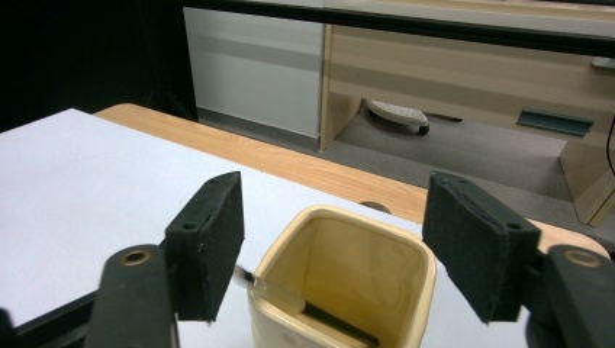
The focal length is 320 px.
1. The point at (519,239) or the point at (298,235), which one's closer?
the point at (519,239)
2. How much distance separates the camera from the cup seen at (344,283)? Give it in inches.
8.7 in
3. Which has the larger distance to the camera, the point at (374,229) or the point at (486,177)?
the point at (486,177)
